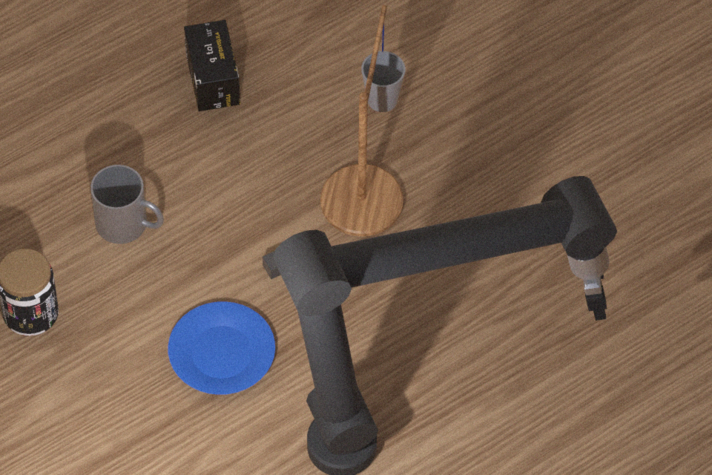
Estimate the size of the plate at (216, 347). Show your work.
Actual size ≈ 16.6 cm
Opposite edges: (168, 352), (274, 343)
Apparent size = sqrt((274 - 168)^2 + (352 - 343)^2) = 106 px
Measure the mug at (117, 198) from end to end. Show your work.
Actual size ≈ 12.3 cm
Opposite edges: (102, 169), (137, 237)
Apparent size = sqrt((137 - 102)^2 + (237 - 169)^2) = 76 px
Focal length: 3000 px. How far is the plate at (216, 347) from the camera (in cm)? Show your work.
Depth = focal length * actual size / apparent size = 3000 * 16.6 / 106 = 469.8 cm
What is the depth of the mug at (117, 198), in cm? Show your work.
Depth = focal length * actual size / apparent size = 3000 * 12.3 / 76 = 485.5 cm
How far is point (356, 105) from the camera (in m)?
4.923
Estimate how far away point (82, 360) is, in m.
4.665
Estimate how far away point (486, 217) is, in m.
4.245
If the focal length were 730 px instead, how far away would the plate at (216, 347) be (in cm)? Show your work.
Depth = focal length * actual size / apparent size = 730 * 16.6 / 106 = 114.3 cm
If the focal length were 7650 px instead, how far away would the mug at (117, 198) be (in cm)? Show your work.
Depth = focal length * actual size / apparent size = 7650 * 12.3 / 76 = 1238.1 cm
